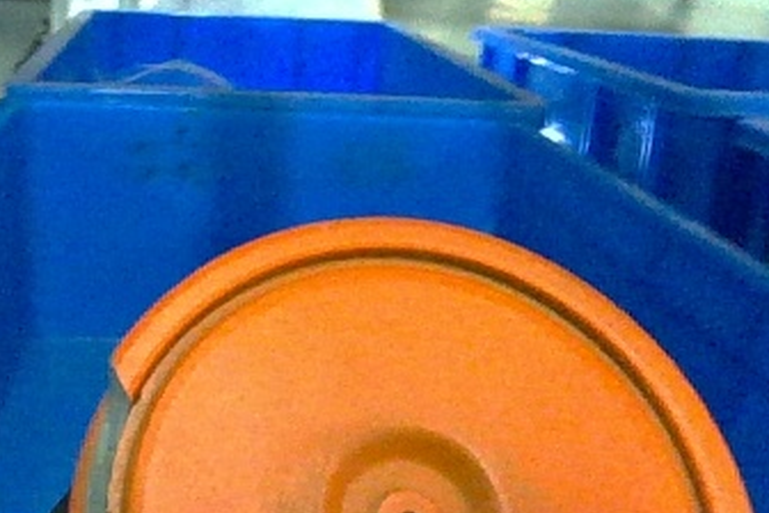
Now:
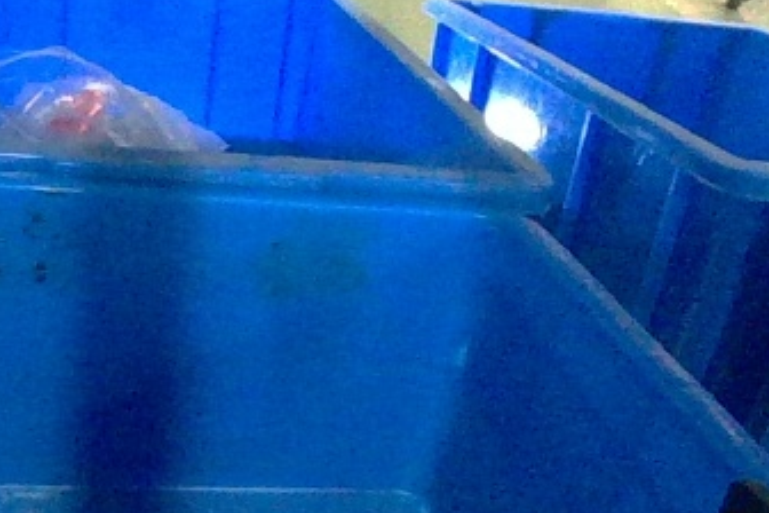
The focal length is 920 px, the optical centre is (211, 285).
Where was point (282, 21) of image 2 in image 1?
[352, 50]
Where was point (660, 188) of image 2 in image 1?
[646, 125]
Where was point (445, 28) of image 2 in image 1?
[487, 48]
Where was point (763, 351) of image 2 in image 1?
[732, 237]
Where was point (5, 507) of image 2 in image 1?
hidden
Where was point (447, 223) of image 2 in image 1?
[469, 130]
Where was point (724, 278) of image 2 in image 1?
[699, 185]
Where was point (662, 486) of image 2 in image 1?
[606, 247]
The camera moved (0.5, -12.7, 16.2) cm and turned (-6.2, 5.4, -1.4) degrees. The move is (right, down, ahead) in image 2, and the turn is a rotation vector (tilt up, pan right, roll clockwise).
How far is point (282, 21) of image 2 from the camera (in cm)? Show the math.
Match in image 1: (352, 50)
Lens distortion: small
With the camera's turn undone = (352, 50) rotated by (6.2, -5.4, 1.4) degrees = (275, -54)
Parallax in y = -54 − 21 = -75 px
Pixels from centre = -54 − 285 = -339 px
Depth = (focal length × move down − pixels from centre × move ahead) / parallax = (920 × (-12.7) − (-339) × 16.2) / (-75) = (-11684 − (-5491.8)) / (-75) = -6192.2 / (-75) = 82.6 cm
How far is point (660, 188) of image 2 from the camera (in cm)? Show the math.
Match in image 1: (646, 125)
Lens distortion: small
With the camera's turn undone = (646, 125) rotated by (6.2, -5.4, 1.4) degrees = (558, 38)
Parallax in y = 38 − 188 = -150 px
Pixels from centre = 38 − 285 = -247 px
Depth = (focal length × move down − pixels from centre × move ahead) / parallax = (920 × (-12.7) − (-247) × 16.2) / (-150) = (-11684 − (-4001.4)) / (-150) = -7682.6 / (-150) = 51.2 cm
